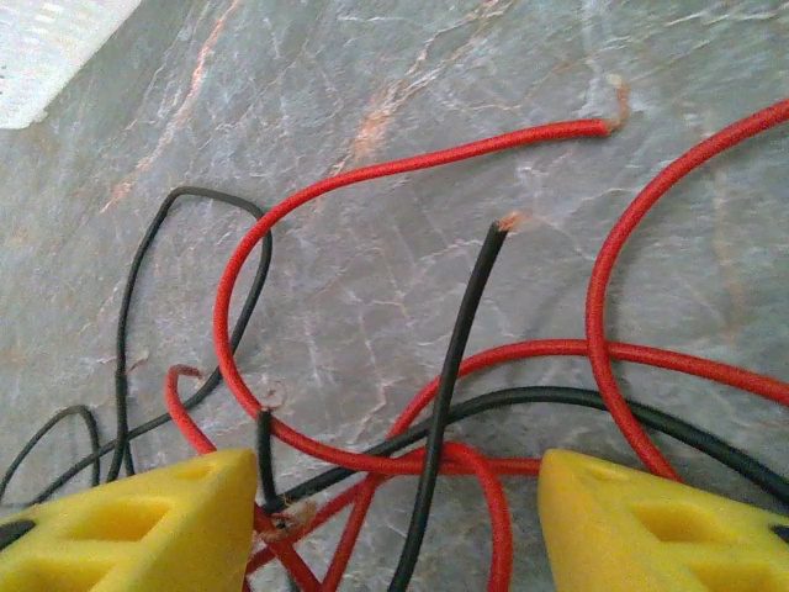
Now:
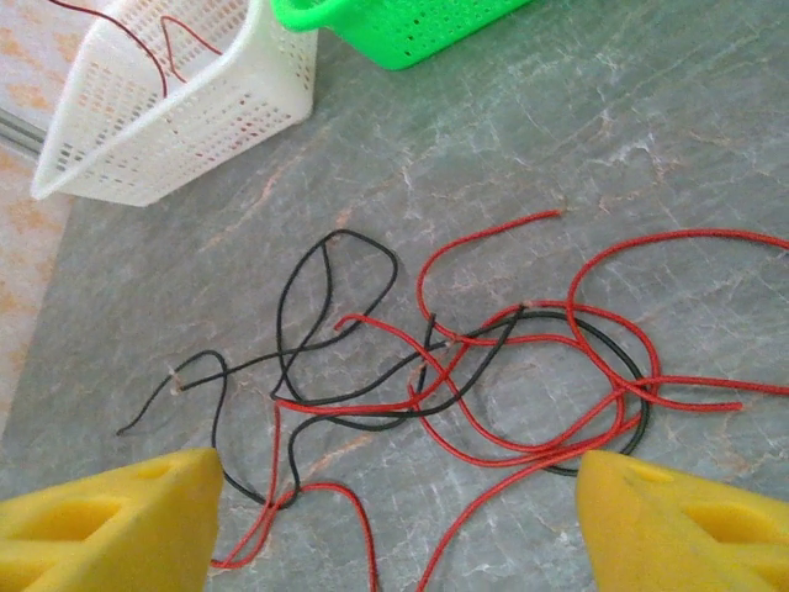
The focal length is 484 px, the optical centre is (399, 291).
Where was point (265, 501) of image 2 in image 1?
out of view
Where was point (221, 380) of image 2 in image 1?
hidden
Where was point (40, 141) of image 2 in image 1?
out of view
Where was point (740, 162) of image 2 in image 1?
out of view
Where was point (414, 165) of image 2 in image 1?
out of view
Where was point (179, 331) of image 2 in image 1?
[85, 368]
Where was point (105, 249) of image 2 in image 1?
out of view
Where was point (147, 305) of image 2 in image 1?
[43, 307]
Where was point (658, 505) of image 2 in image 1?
on the gripper
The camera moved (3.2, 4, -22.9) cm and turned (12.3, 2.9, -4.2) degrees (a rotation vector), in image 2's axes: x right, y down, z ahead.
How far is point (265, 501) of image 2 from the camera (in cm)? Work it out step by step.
In image 1: out of view, so can't triangulate
Estimated depth ~ 32.2 cm
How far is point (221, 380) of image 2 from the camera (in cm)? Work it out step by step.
In image 1: hidden, so can't triangulate
Estimated depth ~ 39.3 cm
